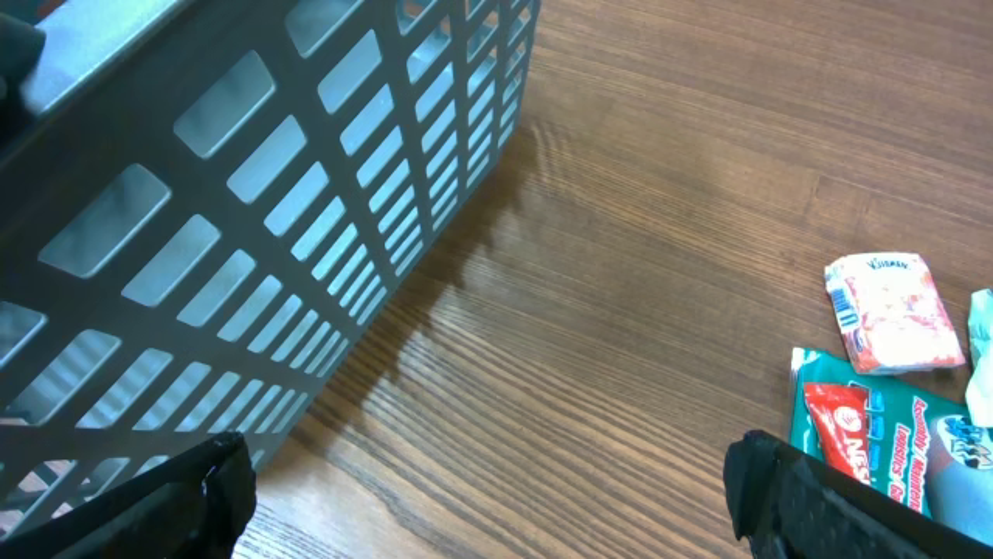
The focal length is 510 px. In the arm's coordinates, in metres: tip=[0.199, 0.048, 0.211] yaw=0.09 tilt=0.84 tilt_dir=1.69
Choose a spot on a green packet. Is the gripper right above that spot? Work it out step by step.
Green packet: pixel (928, 447)
Spot straight below the gripper: (508, 474)
Error right in the image ≈ 0.244 m
Error up in the image ≈ 0.014 m
Image right, in the arm's axes = (cos(yaw), sin(yaw)) = (cos(0.09), sin(0.09)) = (0.996, 0.090)
Image up, in the arm's axes = (-sin(yaw), cos(yaw)) = (-0.090, 0.996)
Move = error right * image right + error up * image up = 0.244 * (0.996, 0.090) + 0.014 * (-0.090, 0.996) = (0.242, 0.036) m
Target = tip + move = (0.199, 0.048) + (0.242, 0.036) = (0.441, 0.084) m
Length of the move = sqrt(0.242^2 + 0.036^2) = 0.245 m
Lined up (within 0.02 m)? 0.245 >= 0.02, so no
